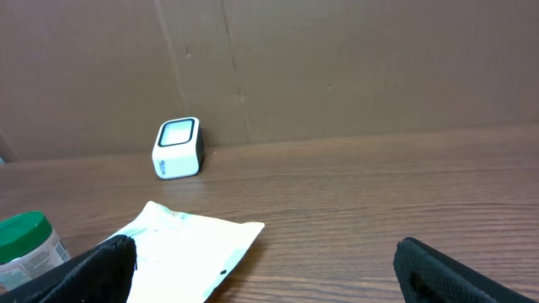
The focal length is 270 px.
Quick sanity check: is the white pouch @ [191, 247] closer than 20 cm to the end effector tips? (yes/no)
No.
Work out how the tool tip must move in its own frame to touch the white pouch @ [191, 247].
Left by 9.3 cm; down by 17.3 cm; forward by 18.0 cm.
